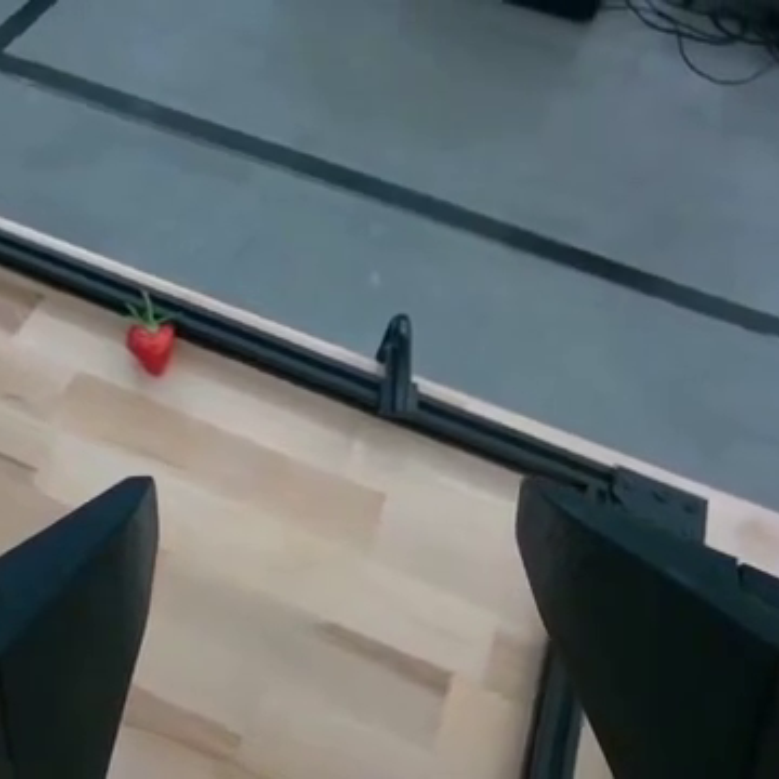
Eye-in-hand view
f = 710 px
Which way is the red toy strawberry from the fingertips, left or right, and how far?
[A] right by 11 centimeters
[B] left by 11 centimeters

B

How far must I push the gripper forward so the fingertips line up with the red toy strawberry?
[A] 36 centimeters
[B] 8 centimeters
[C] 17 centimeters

A

